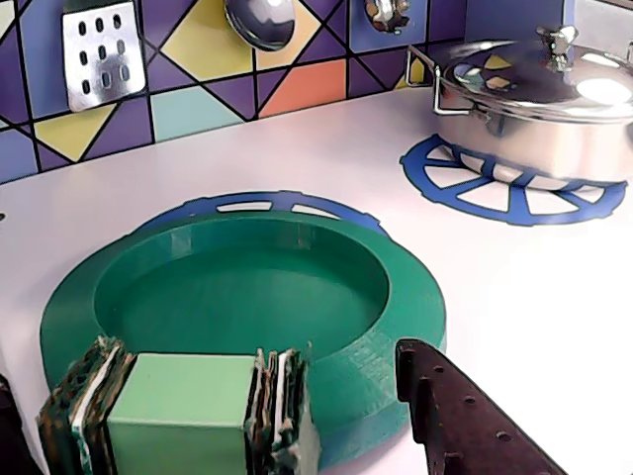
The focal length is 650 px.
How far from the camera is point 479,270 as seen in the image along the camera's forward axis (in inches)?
7.87

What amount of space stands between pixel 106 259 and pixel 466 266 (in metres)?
0.11

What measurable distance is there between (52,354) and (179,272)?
0.178 feet

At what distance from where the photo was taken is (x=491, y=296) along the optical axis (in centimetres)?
18.7

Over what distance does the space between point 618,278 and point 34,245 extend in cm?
19.1

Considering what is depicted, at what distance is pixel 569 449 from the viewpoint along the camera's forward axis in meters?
0.14

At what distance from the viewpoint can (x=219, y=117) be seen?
308 millimetres

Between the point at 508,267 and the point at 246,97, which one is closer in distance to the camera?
the point at 508,267

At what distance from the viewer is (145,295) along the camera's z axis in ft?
0.58

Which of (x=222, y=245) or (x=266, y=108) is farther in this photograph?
(x=266, y=108)

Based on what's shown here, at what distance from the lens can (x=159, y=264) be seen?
191 millimetres

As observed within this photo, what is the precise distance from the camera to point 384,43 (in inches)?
13.41

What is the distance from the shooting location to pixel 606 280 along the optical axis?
0.19 m

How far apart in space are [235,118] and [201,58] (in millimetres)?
35

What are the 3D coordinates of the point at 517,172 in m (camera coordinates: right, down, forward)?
(0.068, -0.024, 0.246)

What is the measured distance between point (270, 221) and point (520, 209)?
0.10 meters

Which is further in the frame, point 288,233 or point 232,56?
point 232,56

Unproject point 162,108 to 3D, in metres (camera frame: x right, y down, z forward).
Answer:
(-0.081, -0.057, 0.292)

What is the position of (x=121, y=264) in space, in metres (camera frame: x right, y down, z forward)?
(-0.061, 0.008, 0.178)

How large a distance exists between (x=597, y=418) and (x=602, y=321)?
0.131ft

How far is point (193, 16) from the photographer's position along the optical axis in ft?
0.92
